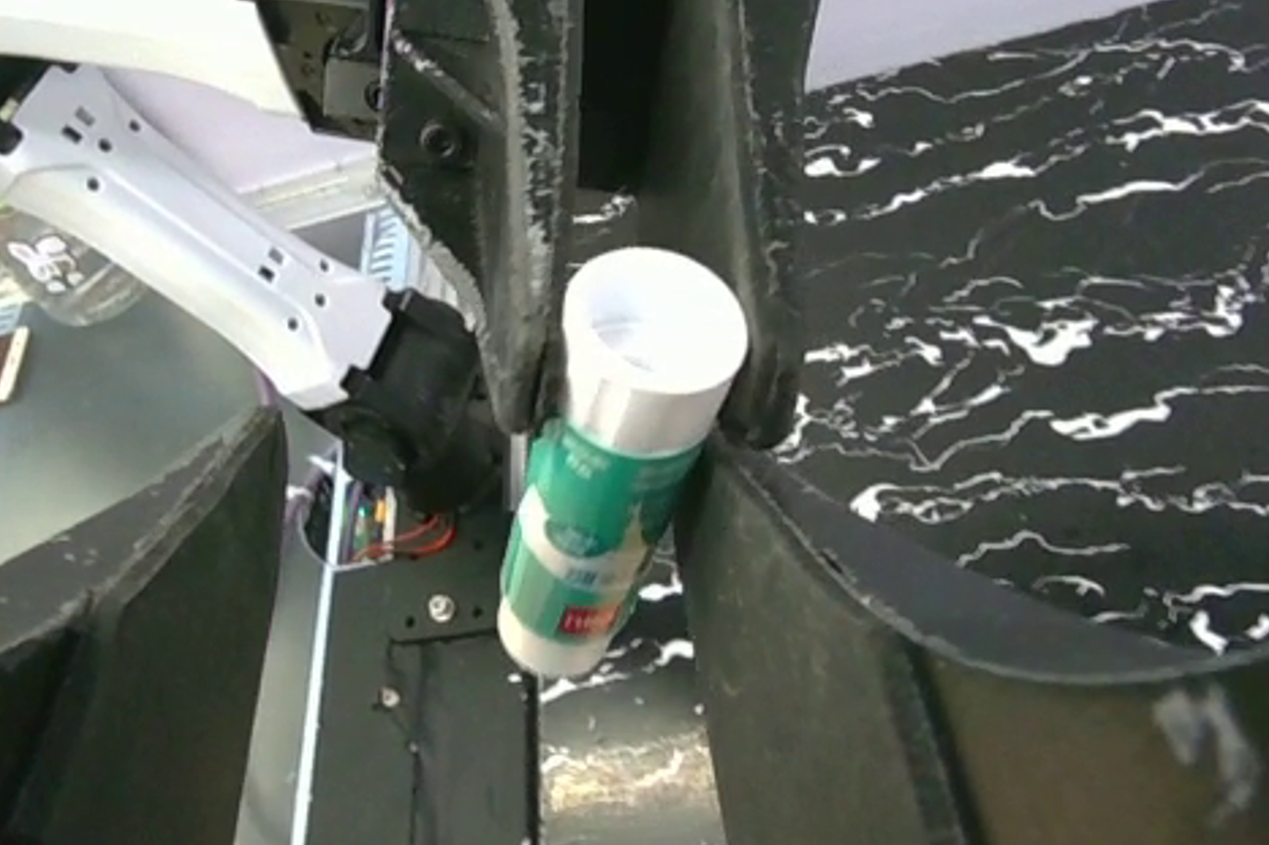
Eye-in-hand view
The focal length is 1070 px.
> I need the width of the glue stick located at (x=656, y=335).
about 1.8 centimetres
> Report the depth value at the glue stick located at (x=656, y=335).
about 11.2 centimetres
